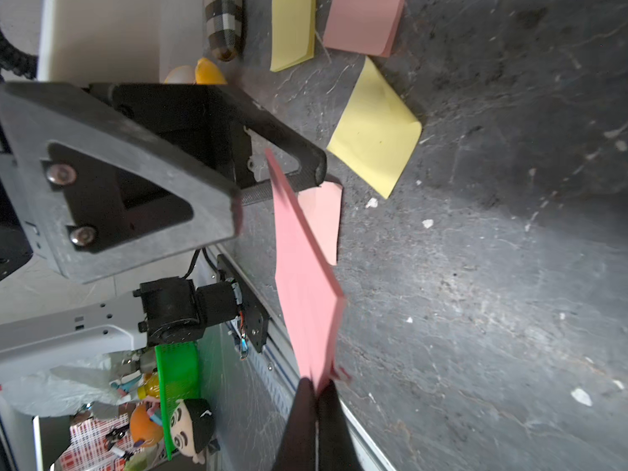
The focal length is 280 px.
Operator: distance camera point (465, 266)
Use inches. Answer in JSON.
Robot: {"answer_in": 7.0}
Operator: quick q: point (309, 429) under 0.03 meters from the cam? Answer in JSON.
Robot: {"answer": false}
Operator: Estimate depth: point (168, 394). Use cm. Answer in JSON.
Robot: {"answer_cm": 73.1}
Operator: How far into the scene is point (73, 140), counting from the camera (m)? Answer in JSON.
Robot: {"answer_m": 0.090}
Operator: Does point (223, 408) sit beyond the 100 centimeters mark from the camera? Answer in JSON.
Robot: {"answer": false}
